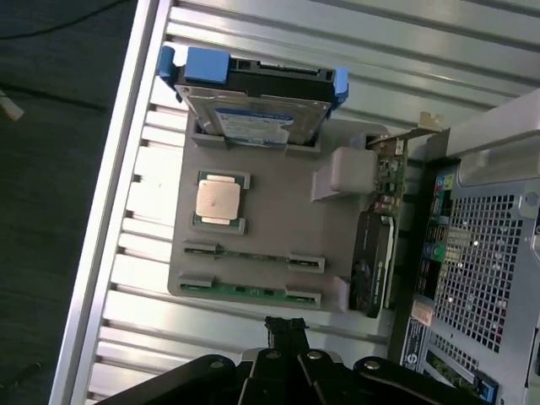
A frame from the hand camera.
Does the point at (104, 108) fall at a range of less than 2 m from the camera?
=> yes
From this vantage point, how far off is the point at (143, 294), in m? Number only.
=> 0.357
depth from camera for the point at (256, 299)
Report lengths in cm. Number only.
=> 33.4
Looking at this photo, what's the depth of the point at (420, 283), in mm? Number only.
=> 339
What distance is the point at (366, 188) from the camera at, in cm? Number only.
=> 22.0
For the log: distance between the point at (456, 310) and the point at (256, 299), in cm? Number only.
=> 18.0
